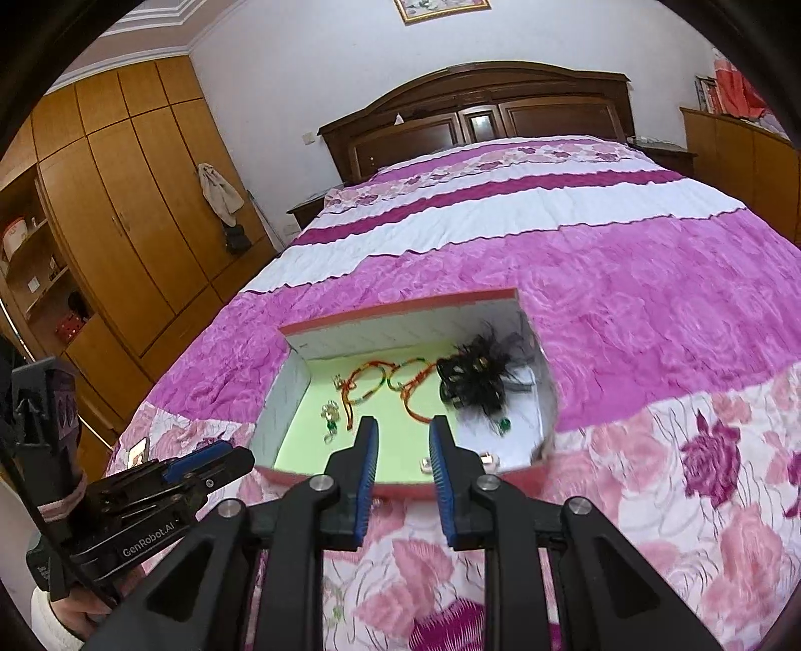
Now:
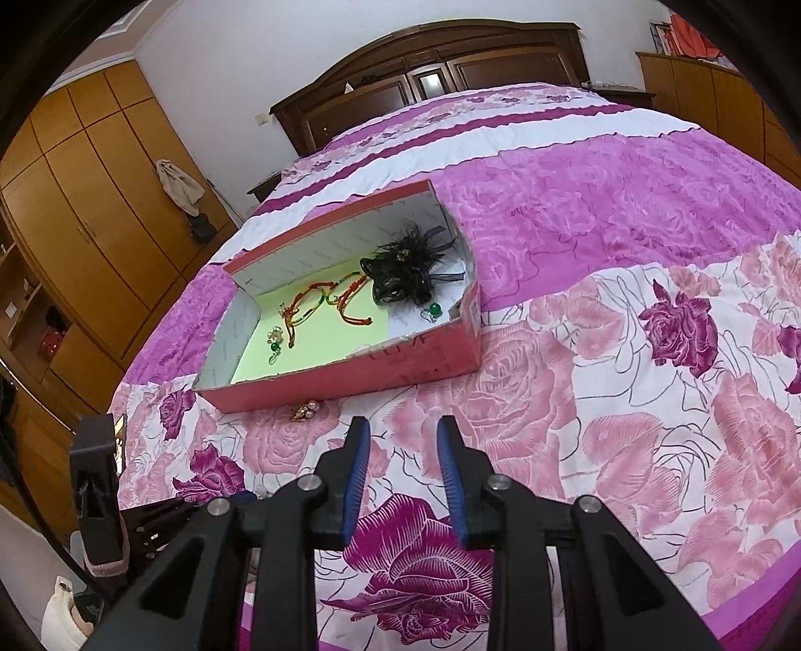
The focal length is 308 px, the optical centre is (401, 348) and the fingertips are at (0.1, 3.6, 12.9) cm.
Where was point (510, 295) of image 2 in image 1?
[574, 418]
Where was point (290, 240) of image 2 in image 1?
[357, 318]
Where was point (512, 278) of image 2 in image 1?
[578, 399]
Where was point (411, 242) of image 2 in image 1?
[487, 347]
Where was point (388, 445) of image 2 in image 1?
[454, 554]
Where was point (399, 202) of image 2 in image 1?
[482, 304]
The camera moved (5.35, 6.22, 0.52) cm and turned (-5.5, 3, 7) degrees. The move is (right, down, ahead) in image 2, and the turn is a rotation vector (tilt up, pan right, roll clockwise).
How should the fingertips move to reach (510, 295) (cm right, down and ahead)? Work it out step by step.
Match in image 1: (574, 418)
Lens distortion: too large to triangulate
Depth by eye: about 23.6 cm
Right of the camera: about 8.8 cm
Down from the camera: about -4.3 cm
From the fingertips = (right, down, depth) - fingertips = (8.8, -4.3, 23.6) - (0.1, 3.6, 12.9) = (8.7, -7.9, 10.7) cm
Between the fingers? no
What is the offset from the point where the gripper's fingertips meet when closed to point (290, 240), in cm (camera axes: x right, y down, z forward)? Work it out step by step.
Match in image 1: (357, 318)
Lens distortion: too large to triangulate
Depth by eye: about 30.2 cm
Right of the camera: about -12.0 cm
Down from the camera: about -11.6 cm
From the fingertips = (right, down, depth) - fingertips = (-12.0, -11.6, 30.2) - (0.1, 3.6, 12.9) = (-12.1, -15.2, 17.3) cm
Between the fingers? no
